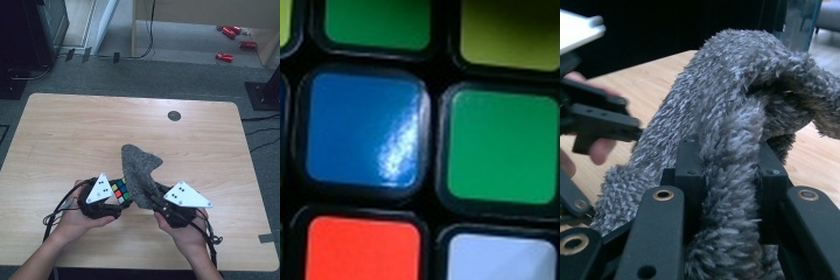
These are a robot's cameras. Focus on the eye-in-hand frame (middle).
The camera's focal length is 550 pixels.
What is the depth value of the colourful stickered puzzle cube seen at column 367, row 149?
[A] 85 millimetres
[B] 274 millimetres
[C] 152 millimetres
A

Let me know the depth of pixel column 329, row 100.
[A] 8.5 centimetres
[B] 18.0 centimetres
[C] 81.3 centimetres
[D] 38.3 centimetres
A

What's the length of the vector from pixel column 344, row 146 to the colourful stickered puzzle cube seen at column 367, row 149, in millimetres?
3 millimetres.

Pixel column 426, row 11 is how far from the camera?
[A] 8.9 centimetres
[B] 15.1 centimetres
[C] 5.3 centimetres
A

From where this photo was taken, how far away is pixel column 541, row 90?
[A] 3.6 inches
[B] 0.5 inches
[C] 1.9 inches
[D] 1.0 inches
A

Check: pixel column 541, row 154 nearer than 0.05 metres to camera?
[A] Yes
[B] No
B

